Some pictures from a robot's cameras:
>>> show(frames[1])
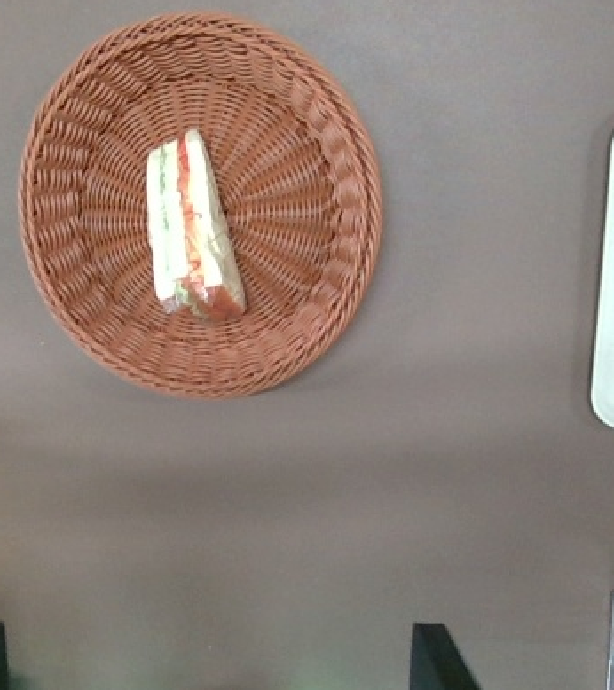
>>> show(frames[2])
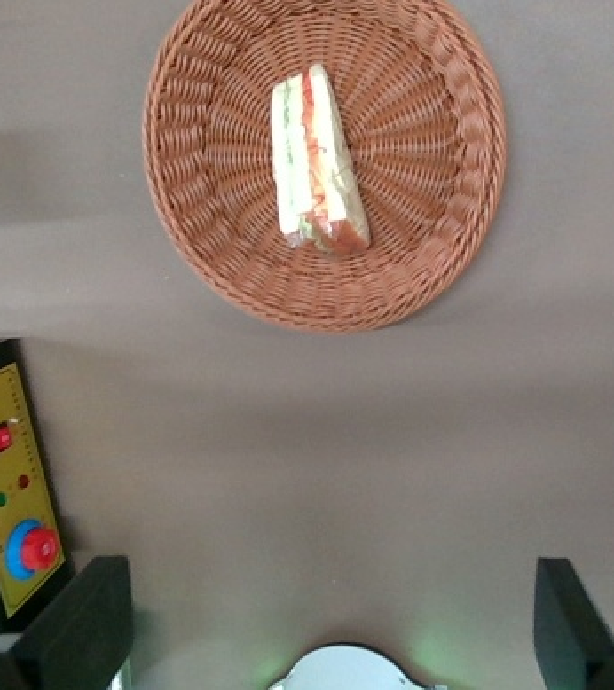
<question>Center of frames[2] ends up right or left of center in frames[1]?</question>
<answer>left</answer>
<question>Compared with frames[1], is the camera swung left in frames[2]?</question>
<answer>yes</answer>
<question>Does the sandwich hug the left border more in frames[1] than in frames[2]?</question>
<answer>yes</answer>
